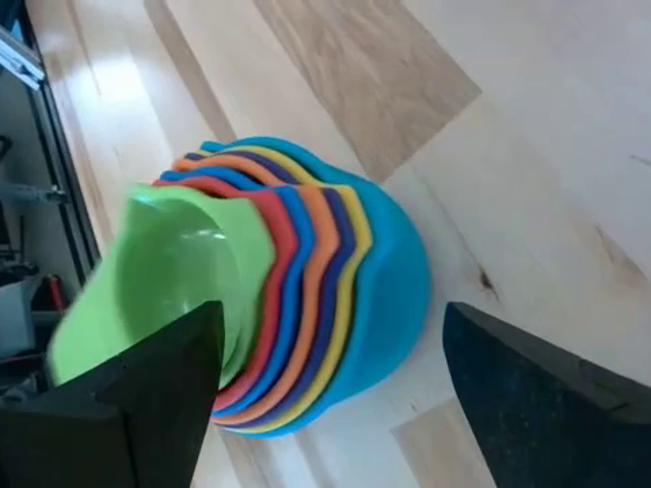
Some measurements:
1. Is point <290, 44> or point <393, 46> the nearer one?
point <393, 46>
2. Depth of point <275, 214> from the viewer?
around 4.3 in
3. Estimate the distance that separates point <290, 44> and point <414, 168>.
around 3.3 in
4. How far does the camera sit from point <342, 442>?
around 6.5 in
5. At what distance from the camera does point <414, 168> appear?
around 6.1 in
6. Which of point <67, 133> and point <442, 396> is the camera farther from?
point <67, 133>
